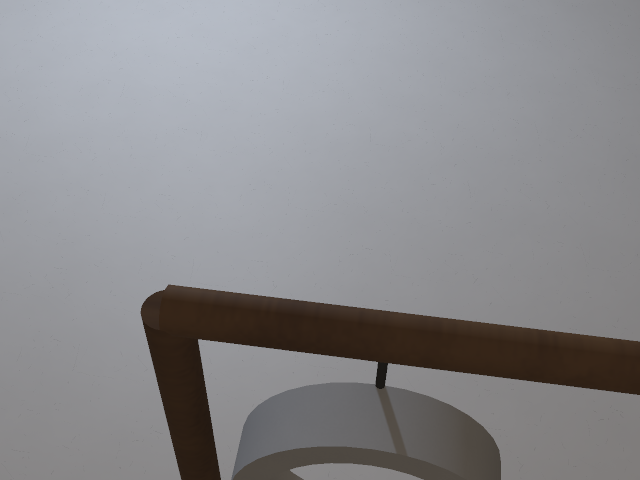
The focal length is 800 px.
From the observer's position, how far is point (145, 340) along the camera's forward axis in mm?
813

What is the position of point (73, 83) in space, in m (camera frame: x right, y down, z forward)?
(-0.338, -0.214, 1.099)

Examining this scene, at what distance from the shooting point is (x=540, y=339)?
0.785ft

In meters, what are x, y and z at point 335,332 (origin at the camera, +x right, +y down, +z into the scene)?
(0.005, 0.028, 0.242)

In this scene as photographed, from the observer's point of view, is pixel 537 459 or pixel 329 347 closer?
pixel 329 347

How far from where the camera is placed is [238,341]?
0.25 meters

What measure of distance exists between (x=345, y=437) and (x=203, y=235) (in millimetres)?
673

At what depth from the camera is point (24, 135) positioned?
1.02m

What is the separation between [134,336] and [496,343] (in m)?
0.63

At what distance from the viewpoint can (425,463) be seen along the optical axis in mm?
255

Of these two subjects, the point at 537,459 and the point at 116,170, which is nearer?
the point at 537,459

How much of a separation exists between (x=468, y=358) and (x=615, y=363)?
4.3cm

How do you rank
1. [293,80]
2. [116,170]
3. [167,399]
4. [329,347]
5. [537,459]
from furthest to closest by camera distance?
[293,80] > [116,170] > [537,459] > [167,399] > [329,347]

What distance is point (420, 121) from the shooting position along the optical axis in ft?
3.46

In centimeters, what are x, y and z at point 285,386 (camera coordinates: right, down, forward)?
(-3.3, 14.2, 77.9)

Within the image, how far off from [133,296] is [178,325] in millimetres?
624

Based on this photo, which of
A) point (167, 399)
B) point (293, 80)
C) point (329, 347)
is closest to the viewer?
point (329, 347)

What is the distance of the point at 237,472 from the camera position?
0.28 meters

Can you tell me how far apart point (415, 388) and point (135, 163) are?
0.45 meters

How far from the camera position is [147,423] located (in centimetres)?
74.9

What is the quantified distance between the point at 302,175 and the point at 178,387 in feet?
2.36

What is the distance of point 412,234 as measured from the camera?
91.8cm

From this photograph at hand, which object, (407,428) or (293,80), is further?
(293,80)
